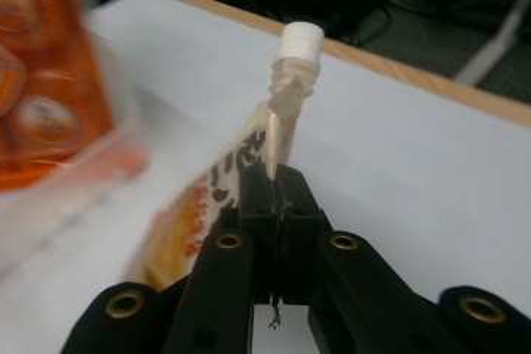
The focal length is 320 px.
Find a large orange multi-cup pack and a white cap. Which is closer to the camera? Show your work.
Large orange multi-cup pack: at (18, 112), depth ≈ 22.6 cm
White cap: at (301, 34), depth ≈ 12.2 cm
Comparison: 12.2 < 22.6
Closer: white cap
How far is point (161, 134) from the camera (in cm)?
28.2
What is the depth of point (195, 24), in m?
0.402
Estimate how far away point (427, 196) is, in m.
0.215
